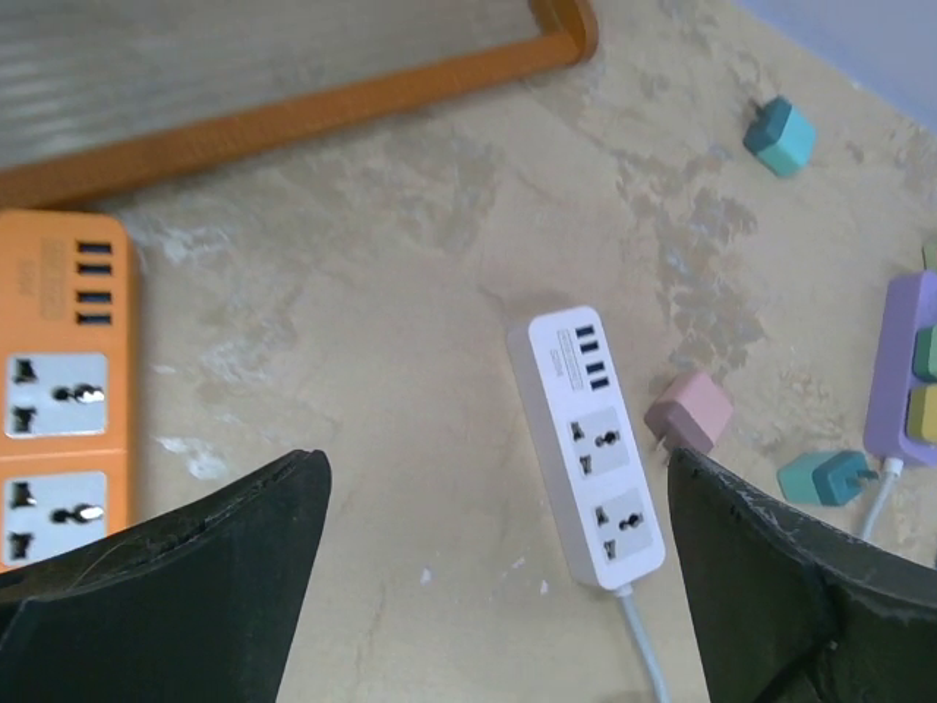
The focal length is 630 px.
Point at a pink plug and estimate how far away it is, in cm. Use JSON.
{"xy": [691, 415], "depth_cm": 39.3}
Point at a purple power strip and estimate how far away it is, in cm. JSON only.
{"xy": [901, 368], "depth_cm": 49.2}
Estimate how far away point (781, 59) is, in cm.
52.3
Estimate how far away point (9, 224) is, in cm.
25.7
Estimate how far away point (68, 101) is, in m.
0.298
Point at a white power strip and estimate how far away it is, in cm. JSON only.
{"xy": [587, 447], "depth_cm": 35.4}
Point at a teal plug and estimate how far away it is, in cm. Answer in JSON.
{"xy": [826, 475], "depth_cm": 41.4}
